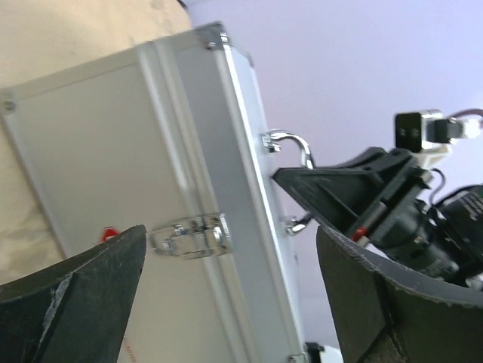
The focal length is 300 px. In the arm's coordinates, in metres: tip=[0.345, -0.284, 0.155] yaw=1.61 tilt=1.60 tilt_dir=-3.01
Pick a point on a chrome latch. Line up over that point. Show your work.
Chrome latch: at (198, 237)
Going straight down, the gripper lands at: (6, 279)
Gap right in the image ≈ 0.026 m
Gap up in the image ≈ 0.023 m
Image right, in the arm's axes = (cos(yaw), sin(yaw)) = (cos(1.61), sin(1.61)) = (-0.039, 0.999)
Image up, in the arm's axes = (-sin(yaw), cos(yaw)) = (-0.999, -0.039)
Move = gap right × image right + gap up × image up = 0.026 × (-0.039, 0.999) + 0.023 × (-0.999, -0.039) = (-0.024, 0.025) m
New position = tip + move = (0.345, -0.284) + (-0.024, 0.025) = (0.321, -0.259) m
Length of the move = √((-0.024)² + 0.025²) = 0.035 m
Lined up before moving (within 0.02 m)? 0.035 ≥ 0.02, so no
